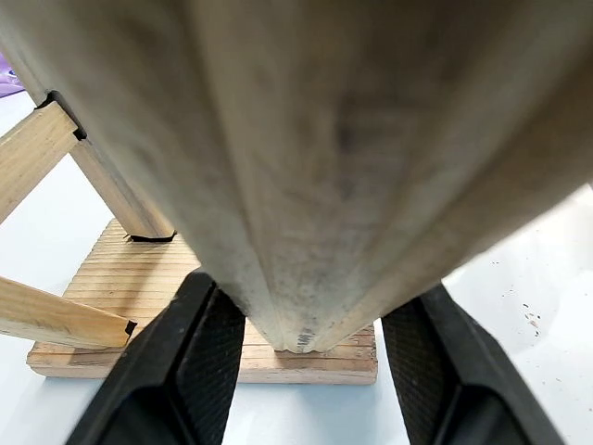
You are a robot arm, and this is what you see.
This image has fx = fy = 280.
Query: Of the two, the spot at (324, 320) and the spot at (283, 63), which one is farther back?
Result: the spot at (324, 320)
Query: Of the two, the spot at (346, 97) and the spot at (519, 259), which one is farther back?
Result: the spot at (519, 259)
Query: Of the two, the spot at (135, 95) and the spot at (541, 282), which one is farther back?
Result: the spot at (541, 282)
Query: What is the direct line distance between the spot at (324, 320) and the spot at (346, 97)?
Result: approx. 2.4 inches
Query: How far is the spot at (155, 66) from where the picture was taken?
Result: approx. 1.2 inches
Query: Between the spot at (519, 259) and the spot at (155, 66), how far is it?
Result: approx. 11.4 inches
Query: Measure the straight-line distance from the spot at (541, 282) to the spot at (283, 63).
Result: approx. 11.0 inches
